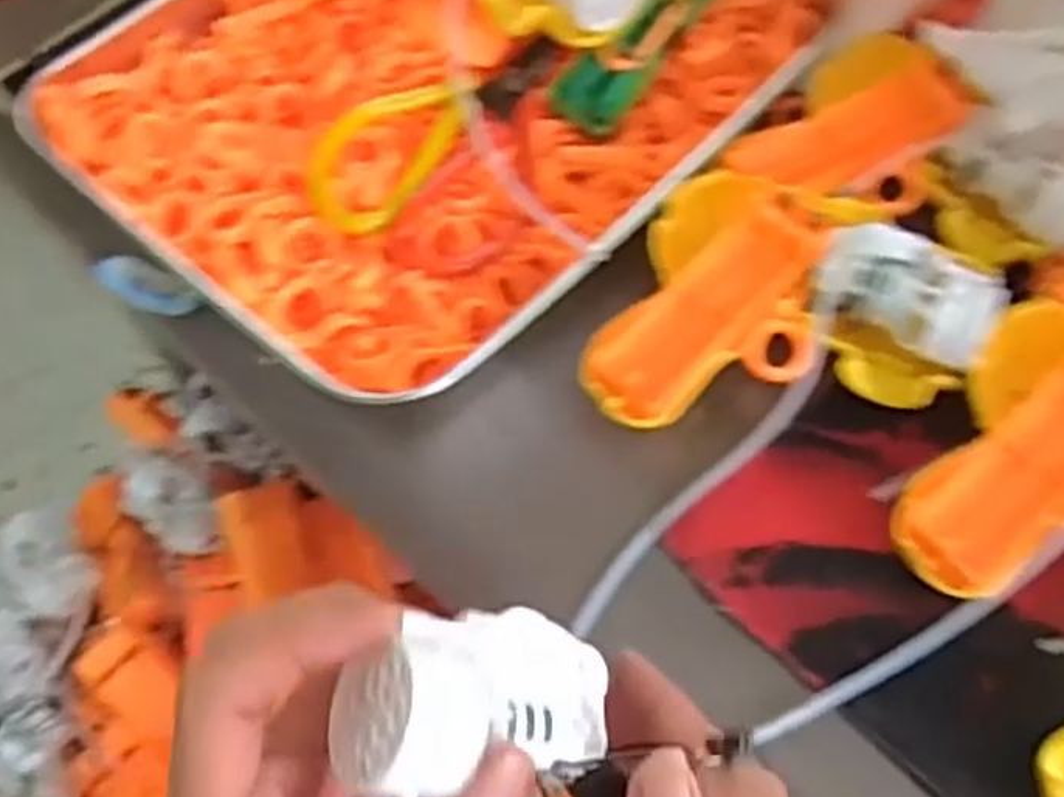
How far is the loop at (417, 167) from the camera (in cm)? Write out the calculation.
Edge pixels: (449, 86), (331, 224)
Actual size ≈ 7.5 cm
Size in the image = √((449 - 331)² + (224 - 86)²) = 182 px
Focal length ≈ 1060 px
Depth = focal length · actual size / size in the image = 1060 · 7.5 / 182 = 43.7 cm
